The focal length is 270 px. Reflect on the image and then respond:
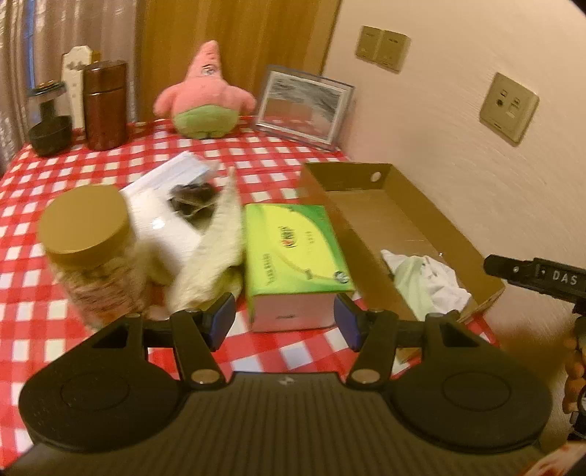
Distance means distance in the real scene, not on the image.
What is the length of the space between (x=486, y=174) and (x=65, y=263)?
53.3 centimetres

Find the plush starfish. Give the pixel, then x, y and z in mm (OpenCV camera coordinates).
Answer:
(205, 95), at (-172, -293, 518)

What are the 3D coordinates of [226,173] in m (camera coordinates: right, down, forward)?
(-0.114, -0.113, 0.505)

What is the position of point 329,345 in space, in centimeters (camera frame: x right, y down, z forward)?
(4.9, 12.7, 28.8)

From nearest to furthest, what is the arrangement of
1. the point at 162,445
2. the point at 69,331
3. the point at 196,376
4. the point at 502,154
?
the point at 162,445 < the point at 196,376 < the point at 69,331 < the point at 502,154

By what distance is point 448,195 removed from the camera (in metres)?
0.42

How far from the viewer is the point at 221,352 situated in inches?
10.24

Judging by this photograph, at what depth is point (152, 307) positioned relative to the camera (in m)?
0.27

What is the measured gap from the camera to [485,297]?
352mm

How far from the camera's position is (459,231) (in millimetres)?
399

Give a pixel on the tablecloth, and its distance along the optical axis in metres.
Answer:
(278, 154), 0.595 metres

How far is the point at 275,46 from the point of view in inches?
24.37

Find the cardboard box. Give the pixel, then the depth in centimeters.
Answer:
[385,220], 48.5 centimeters

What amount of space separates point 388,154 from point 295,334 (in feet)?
1.42

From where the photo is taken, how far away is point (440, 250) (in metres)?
0.44

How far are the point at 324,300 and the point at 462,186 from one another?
0.33m

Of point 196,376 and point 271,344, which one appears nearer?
point 196,376

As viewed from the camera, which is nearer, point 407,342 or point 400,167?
point 407,342

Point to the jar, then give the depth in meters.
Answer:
[88,253], 0.167 meters

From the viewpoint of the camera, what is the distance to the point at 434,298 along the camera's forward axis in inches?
13.07

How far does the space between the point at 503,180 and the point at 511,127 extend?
82 mm

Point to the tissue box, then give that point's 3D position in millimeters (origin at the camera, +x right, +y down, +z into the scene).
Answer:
(293, 249), at (7, 17, 271)
